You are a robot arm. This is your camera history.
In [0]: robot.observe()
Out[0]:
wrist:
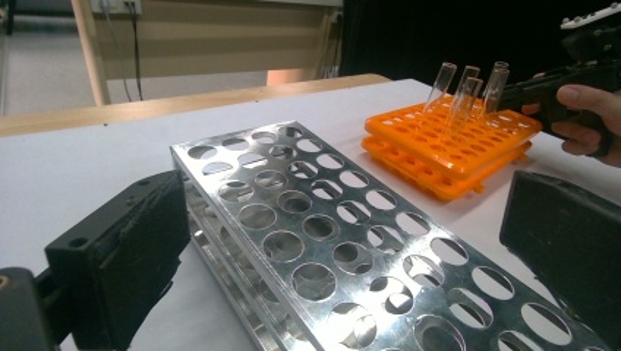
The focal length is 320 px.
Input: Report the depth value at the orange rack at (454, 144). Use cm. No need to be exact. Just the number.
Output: 33
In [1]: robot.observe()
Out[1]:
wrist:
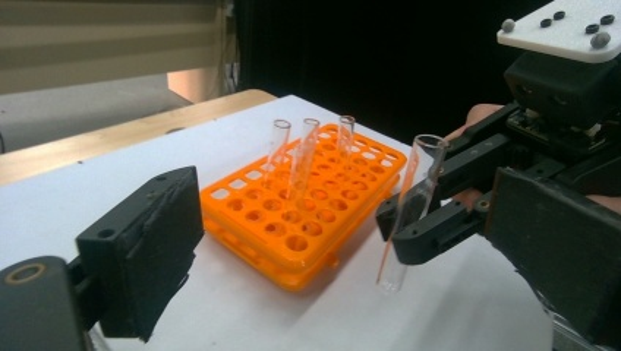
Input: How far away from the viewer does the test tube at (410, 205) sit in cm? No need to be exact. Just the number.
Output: 16
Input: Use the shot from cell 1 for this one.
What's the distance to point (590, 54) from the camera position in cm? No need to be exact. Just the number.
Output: 13
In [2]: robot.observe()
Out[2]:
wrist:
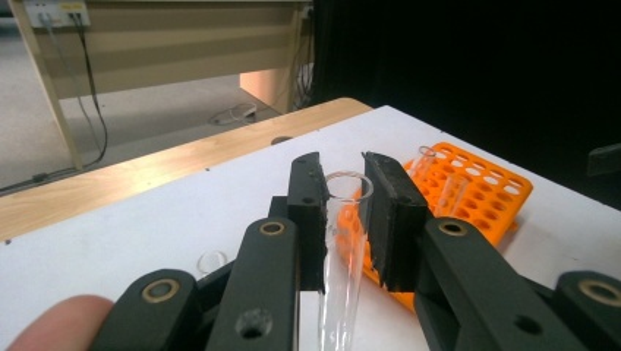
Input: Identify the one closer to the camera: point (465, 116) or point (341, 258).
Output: point (341, 258)
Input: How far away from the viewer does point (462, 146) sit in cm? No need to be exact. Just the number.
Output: 52
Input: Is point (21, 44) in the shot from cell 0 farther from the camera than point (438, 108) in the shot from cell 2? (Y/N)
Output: Y.
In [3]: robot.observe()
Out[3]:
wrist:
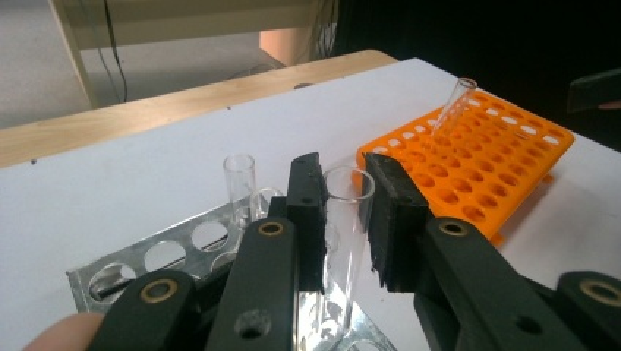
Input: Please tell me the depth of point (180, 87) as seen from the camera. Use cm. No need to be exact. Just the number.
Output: 171
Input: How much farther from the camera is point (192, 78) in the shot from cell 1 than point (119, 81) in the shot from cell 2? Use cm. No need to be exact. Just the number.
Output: 64
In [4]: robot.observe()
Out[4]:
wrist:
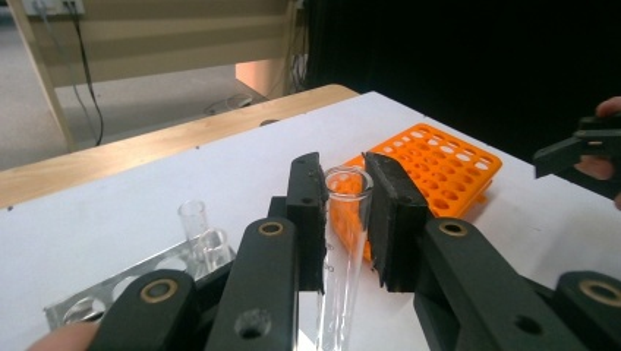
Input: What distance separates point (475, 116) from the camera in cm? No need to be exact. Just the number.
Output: 111
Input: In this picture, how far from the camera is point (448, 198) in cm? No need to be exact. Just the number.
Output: 34
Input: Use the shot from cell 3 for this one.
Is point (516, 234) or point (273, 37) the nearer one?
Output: point (516, 234)
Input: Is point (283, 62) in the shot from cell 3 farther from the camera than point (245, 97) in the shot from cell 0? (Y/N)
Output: Y.
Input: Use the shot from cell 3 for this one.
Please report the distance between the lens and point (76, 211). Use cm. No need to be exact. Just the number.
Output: 25
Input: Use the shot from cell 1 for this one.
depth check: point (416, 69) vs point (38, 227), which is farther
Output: point (416, 69)
